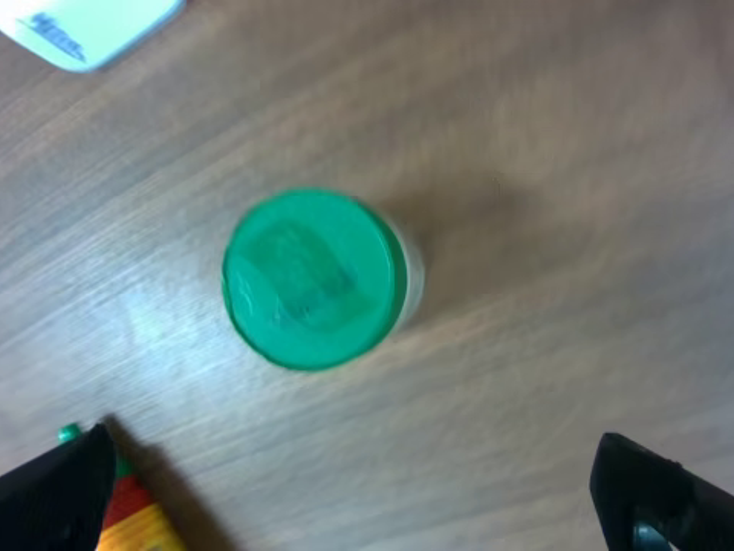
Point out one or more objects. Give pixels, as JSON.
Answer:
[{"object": "green-lidded jar", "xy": [309, 279]}]

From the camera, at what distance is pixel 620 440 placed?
0.09 metres

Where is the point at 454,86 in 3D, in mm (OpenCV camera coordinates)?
(43, -93, 244)

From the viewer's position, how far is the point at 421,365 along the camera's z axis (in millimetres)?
250

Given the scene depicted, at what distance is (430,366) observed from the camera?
0.817ft

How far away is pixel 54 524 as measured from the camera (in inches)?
3.01

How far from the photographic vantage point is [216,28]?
0.27m

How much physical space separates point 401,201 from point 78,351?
0.715ft

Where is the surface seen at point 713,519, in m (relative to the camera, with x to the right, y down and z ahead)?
(0.045, 0.032, 0.065)

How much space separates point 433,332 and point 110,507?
19.2 centimetres

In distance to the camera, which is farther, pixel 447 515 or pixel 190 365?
pixel 190 365

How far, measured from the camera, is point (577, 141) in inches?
9.12

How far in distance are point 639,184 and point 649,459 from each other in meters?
0.18

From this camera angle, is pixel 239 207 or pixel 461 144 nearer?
pixel 461 144

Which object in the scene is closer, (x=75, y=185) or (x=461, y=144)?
(x=461, y=144)

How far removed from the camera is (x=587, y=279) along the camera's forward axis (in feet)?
0.76

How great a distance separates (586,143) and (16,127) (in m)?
0.34

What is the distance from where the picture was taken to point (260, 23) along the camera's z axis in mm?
268
